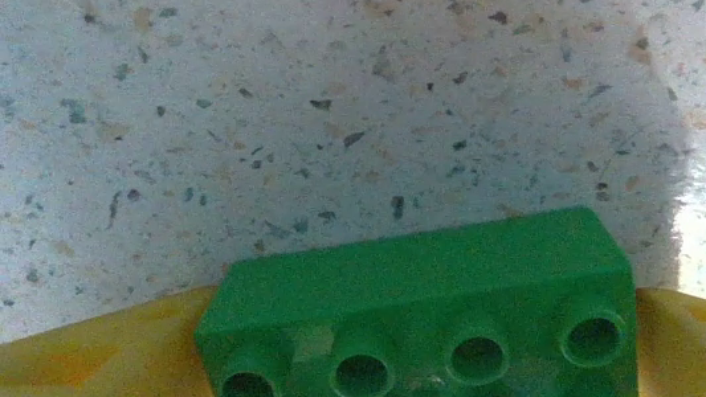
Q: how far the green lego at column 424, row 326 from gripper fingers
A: Estimated at 0.8 inches.
